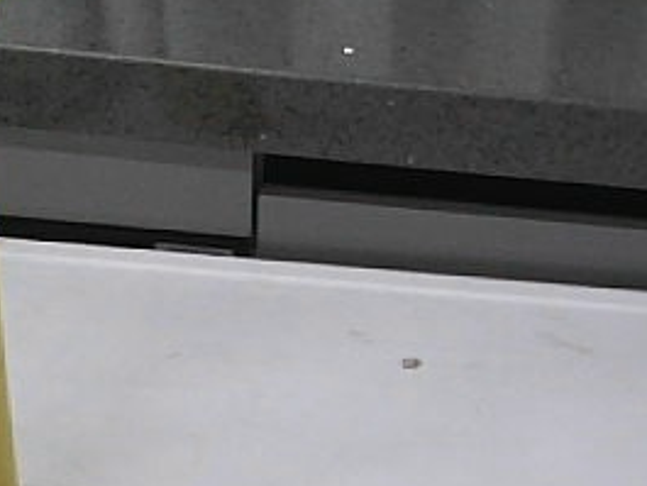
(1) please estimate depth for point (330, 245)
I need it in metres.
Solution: 0.601 metres
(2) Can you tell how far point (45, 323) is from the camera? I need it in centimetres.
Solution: 52.9 centimetres
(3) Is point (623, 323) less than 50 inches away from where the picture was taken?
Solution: yes
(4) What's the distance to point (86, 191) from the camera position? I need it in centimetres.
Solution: 60.3 centimetres
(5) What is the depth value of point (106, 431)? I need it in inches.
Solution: 18.0 inches
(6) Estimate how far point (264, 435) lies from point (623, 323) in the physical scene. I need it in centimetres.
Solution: 19.1 centimetres
